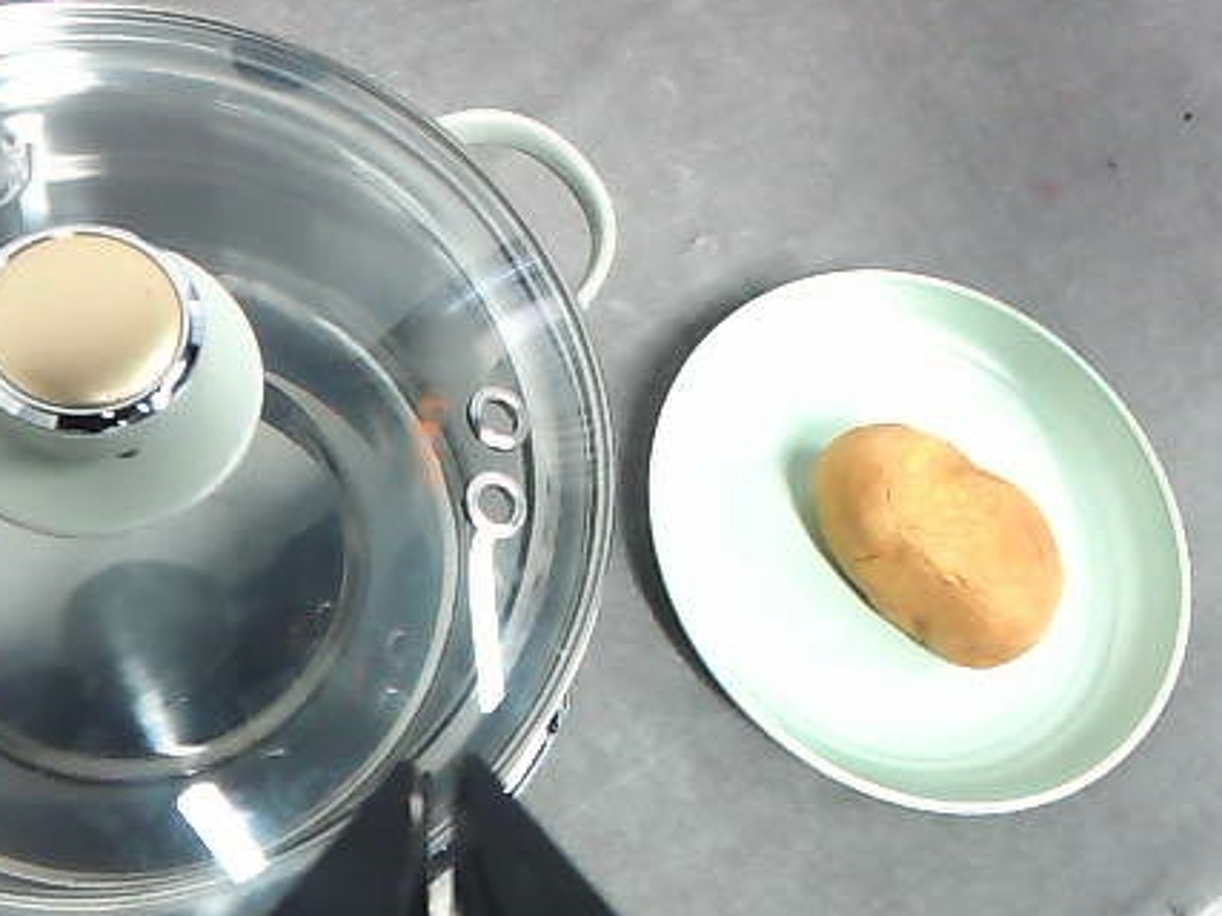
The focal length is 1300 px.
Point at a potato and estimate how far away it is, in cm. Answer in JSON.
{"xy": [945, 542], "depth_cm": 44.7}
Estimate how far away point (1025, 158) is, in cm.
56.6
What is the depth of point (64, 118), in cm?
35.4
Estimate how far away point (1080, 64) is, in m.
0.590
